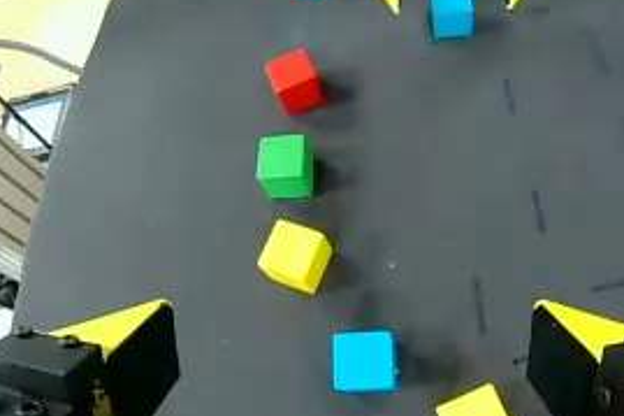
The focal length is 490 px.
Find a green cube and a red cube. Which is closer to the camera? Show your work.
Green cube: pixel (286, 159), depth: about 30.2 cm
Red cube: pixel (291, 73), depth: about 34.0 cm
Comparison: 30.2 < 34.0
Answer: green cube
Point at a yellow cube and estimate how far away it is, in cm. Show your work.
Position in the image: (295, 256)
Endpoints: (285, 285), (305, 228)
Span in pixels = sqrt((305 - 285)^2 + (285 - 228)^2) = 60 px
Real span: about 3.4 cm
Distance = focal length * real span / span in pixels = 490 * 3.4 / 60 = 27.8 cm
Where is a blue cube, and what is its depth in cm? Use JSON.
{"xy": [363, 352], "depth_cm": 23.2}
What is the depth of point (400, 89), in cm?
35.8
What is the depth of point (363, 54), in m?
0.381
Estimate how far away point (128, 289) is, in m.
0.295
